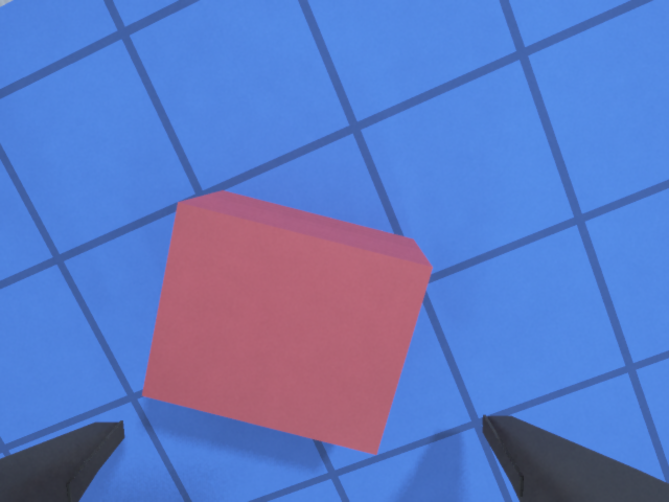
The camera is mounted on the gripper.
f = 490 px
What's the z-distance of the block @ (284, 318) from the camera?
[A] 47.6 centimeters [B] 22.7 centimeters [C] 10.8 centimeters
C
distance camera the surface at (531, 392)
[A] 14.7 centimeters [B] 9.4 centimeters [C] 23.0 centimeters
A
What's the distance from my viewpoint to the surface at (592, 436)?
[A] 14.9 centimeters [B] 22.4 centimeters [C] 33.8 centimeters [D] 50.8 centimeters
A
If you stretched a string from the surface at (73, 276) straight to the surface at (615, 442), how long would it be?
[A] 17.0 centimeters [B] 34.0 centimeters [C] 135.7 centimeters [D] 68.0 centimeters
A
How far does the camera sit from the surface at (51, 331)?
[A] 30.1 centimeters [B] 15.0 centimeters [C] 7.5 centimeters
B
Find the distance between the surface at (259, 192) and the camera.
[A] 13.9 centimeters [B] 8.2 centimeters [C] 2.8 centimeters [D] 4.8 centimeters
A
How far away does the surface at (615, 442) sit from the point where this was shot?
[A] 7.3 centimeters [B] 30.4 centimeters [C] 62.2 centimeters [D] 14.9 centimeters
D
